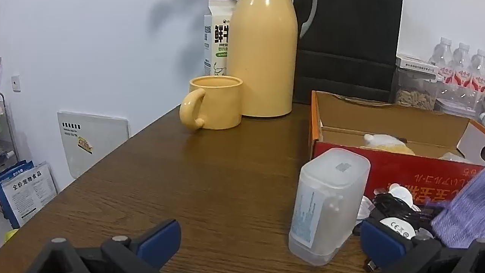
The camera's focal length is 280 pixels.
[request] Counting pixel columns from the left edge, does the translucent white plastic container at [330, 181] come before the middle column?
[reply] No
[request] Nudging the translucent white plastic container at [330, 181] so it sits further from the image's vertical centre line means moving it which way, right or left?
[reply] Right
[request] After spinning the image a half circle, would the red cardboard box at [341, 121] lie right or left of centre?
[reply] Left
